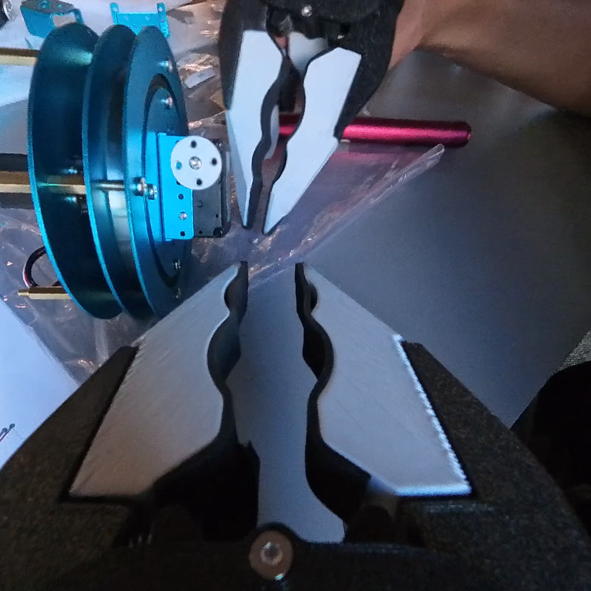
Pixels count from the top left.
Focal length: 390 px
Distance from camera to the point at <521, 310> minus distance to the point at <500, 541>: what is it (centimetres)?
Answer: about 16.8 cm
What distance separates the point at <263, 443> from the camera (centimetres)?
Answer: about 16.6 cm
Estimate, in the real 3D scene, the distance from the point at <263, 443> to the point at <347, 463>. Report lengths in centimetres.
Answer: about 10.7 cm
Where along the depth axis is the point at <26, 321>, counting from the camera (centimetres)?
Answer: about 19.2 cm
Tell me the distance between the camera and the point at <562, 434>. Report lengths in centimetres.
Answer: about 29.4 cm
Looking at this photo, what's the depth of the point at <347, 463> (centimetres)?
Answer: about 6.8 cm
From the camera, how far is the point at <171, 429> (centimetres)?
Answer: about 7.2 cm
